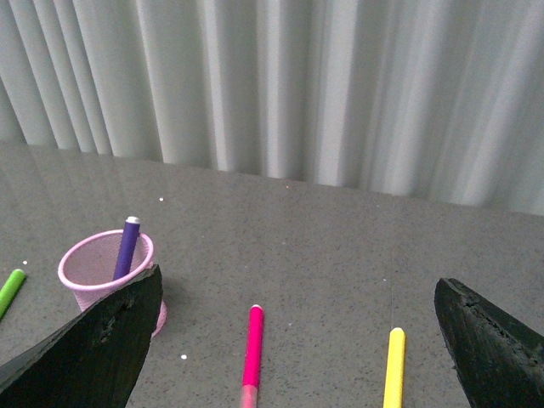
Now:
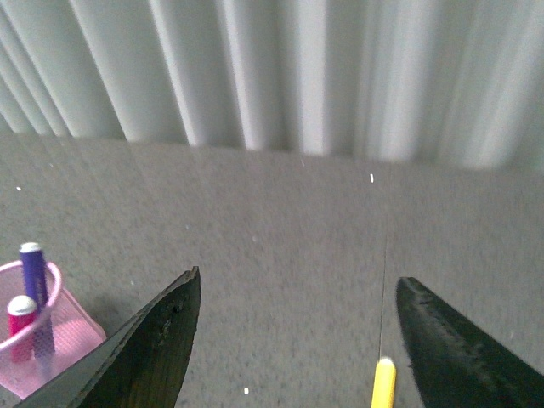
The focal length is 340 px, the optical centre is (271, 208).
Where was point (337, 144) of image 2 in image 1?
[348, 178]
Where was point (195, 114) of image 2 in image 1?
[230, 144]
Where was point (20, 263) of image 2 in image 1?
[118, 231]
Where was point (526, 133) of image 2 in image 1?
[500, 179]
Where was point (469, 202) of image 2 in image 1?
[457, 228]
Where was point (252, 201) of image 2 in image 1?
[279, 215]
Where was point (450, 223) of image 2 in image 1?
[442, 241]
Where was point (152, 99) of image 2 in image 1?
[194, 128]
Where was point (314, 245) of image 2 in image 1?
[334, 250]
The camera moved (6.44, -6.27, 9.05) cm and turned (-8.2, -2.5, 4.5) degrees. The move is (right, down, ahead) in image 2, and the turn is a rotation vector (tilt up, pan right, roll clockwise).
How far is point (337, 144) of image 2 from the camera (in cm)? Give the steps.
Match in image 1: (348, 178)
Lens distortion: small
Without the rotation = (348, 178) rotated by (8.2, 2.5, -4.5) degrees = (361, 121)
Shift in x = 361 - 337 = 24 px
Pixels from centre = 361 - 271 = 90 px
Depth = (focal length * move right - pixels from centre * move ahead) / shift = (340 * 6.44 - 90 * 9.05) / 24 = (2189.6 - 814.5) / 24 = 1375.1 / 24 = 57.3 cm
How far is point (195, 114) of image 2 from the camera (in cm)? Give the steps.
Match in image 1: (230, 144)
Lens distortion: small
Without the rotation = (230, 144) rotated by (8.2, 2.5, -4.5) degrees = (237, 95)
Shift in x = 237 - 195 = 42 px
Pixels from centre = 237 - 271 = -34 px
Depth = (focal length * move right - pixels from centre * move ahead) / shift = (340 * 6.44 - (-34) * 9.05) / 42 = (2189.6 - (-307.7)) / 42 = 2497.3 / 42 = 59.5 cm
